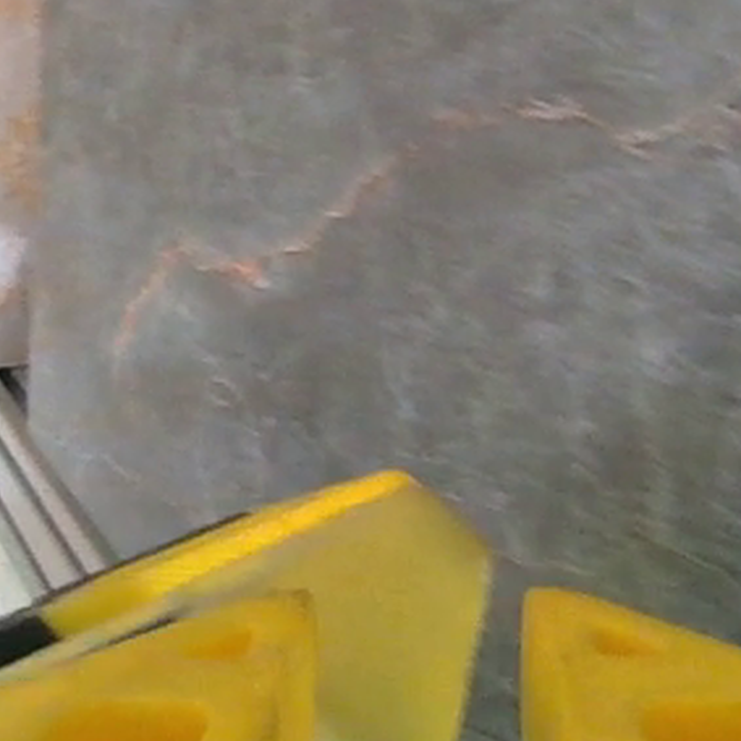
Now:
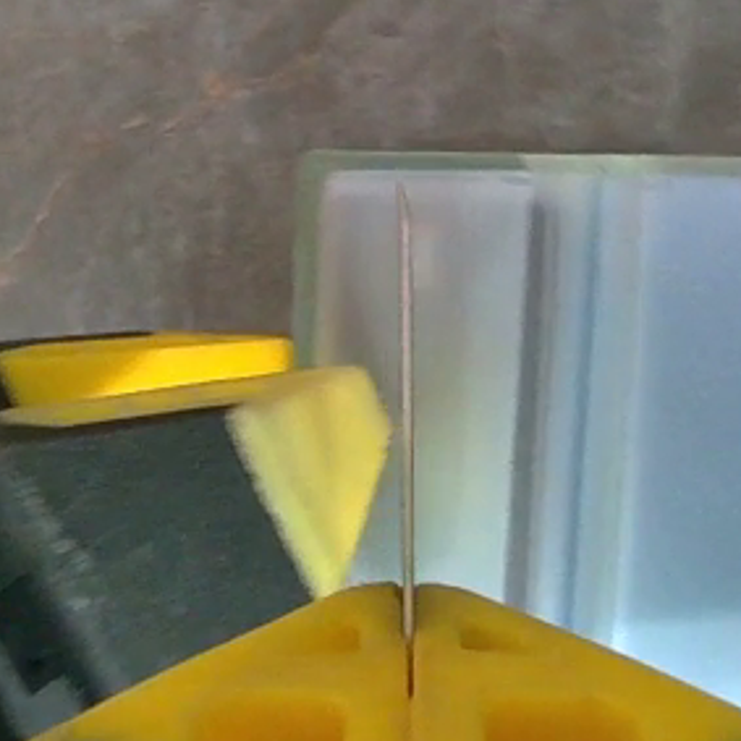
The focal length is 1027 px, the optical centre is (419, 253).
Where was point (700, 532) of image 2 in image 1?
out of view
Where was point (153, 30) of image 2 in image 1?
out of view
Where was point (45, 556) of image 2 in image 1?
out of view
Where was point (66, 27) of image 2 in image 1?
out of view
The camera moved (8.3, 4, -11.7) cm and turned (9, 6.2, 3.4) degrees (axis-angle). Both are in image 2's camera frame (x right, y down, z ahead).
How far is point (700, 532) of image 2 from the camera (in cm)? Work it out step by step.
In image 1: out of view, so can't triangulate
Depth ≈ 14.4 cm
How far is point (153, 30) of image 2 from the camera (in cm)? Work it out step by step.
In image 1: out of view, so can't triangulate
Depth ≈ 28.4 cm
